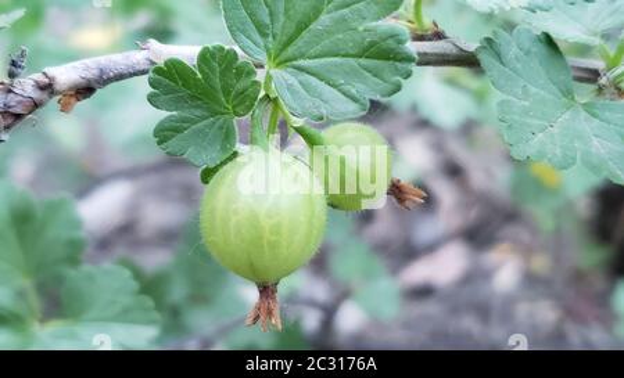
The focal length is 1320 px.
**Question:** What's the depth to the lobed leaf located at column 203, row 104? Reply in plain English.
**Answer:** From the lens, the lobed leaf located at column 203, row 104 is about 17.2 cm away.

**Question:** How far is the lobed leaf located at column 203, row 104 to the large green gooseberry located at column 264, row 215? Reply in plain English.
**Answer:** The lobed leaf located at column 203, row 104 and the large green gooseberry located at column 264, row 215 are 1.9 cm apart.

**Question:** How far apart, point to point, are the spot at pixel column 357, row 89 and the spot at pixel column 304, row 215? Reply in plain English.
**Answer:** The straight-line distance between the spot at pixel column 357, row 89 and the spot at pixel column 304, row 215 is 1.9 cm.

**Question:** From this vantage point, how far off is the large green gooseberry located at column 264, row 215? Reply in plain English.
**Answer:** The depth at the large green gooseberry located at column 264, row 215 is 16.2 cm.

